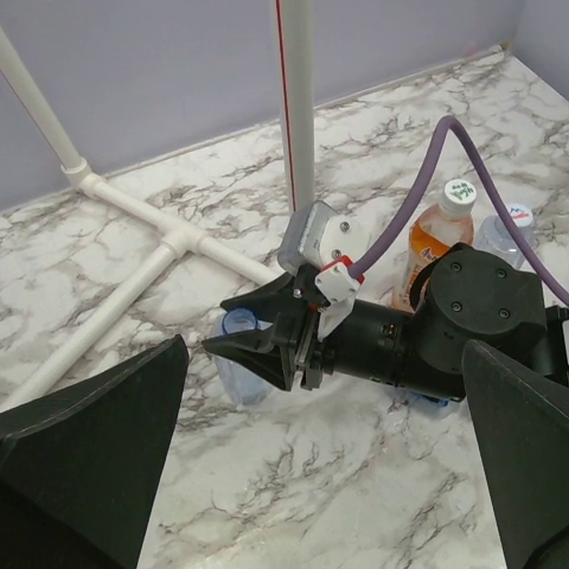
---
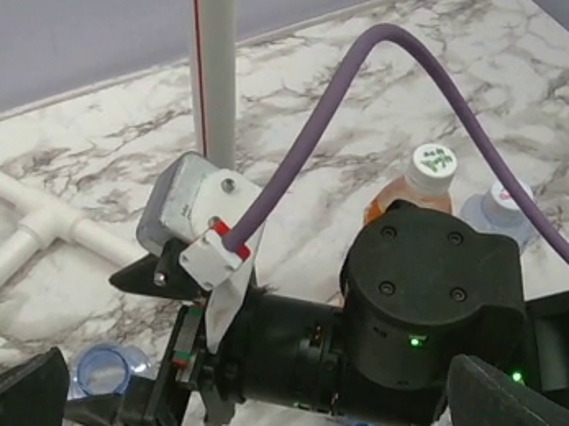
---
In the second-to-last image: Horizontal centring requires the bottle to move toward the left.
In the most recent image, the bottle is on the right.
